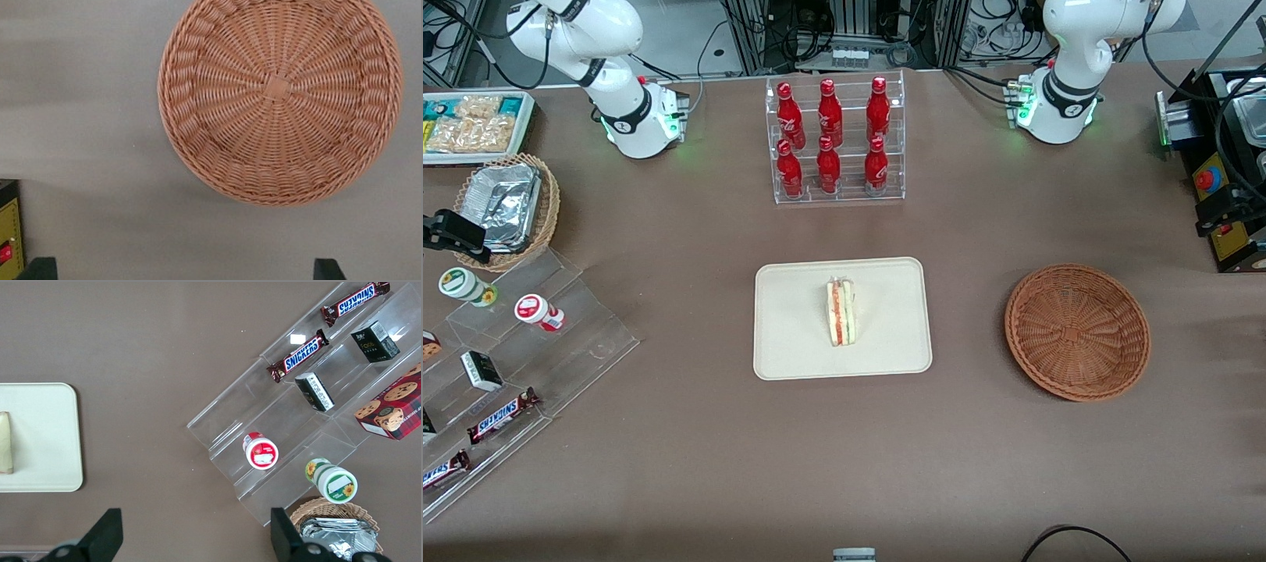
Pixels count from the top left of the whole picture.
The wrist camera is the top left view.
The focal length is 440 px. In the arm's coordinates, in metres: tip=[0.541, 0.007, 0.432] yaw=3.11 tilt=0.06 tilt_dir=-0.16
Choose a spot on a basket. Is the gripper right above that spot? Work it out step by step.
Basket: at (280, 85)
Going straight down, the gripper lands at: (229, 115)
Error right in the picture ≈ 0.067 m
Error up in the picture ≈ 0.038 m
Picture right, in the arm's axes = (cos(yaw), sin(yaw)) = (cos(3.11), sin(3.11)) = (-1.000, 0.032)
Picture up, in the arm's axes = (-sin(yaw), cos(yaw)) = (-0.032, -1.000)
Move = error right * picture right + error up * picture up = 0.067 * (-1.000, 0.032) + 0.038 * (-0.032, -1.000) = (-0.068, -0.036) m
Target = tip + move = (0.541, 0.007) + (-0.068, -0.036) = (0.473, -0.029) m
Distance to move = sqrt((-0.068)^2 + (-0.036)^2) = 0.077 m
Lined up (within 0.02 m)? 0.077 >= 0.02, so no
